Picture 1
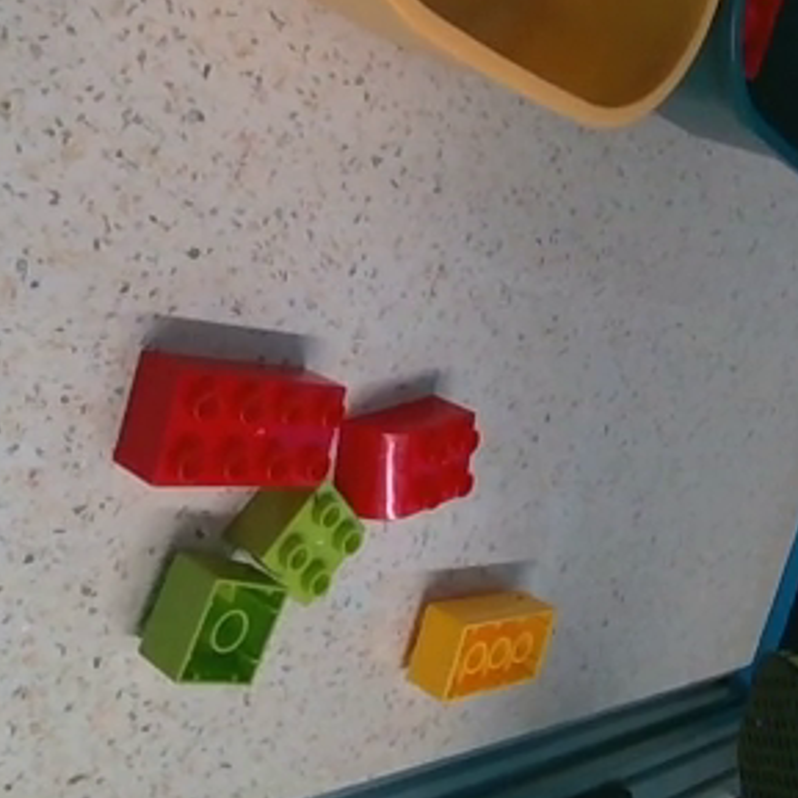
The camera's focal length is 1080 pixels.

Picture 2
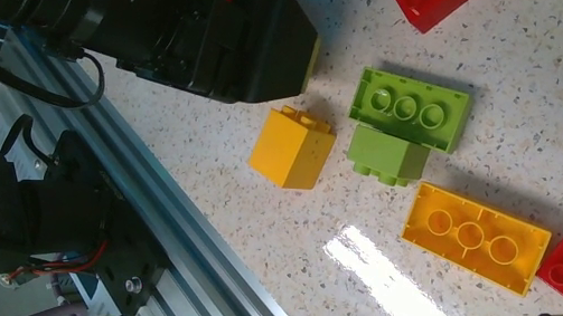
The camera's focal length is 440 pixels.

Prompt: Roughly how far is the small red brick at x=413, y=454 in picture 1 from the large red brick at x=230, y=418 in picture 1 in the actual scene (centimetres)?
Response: ~8.3 cm.

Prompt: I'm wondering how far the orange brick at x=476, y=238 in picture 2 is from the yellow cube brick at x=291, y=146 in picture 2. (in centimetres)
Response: ~11.2 cm.

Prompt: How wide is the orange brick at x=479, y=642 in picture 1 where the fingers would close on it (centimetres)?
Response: ~3.9 cm.

